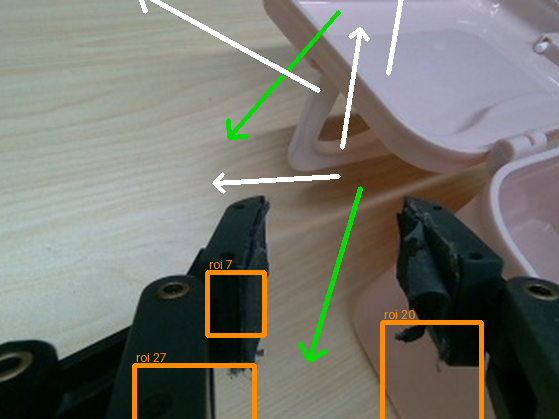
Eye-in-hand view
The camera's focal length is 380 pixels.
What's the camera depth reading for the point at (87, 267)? 20.1 cm
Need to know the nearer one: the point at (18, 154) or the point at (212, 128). the point at (18, 154)
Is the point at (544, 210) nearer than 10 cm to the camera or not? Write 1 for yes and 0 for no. 0
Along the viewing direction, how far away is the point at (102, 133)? 24.3 cm
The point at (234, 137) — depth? 26.7 cm
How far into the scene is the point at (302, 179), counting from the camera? 26.3 cm
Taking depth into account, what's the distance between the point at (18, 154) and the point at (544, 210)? 36.5 cm
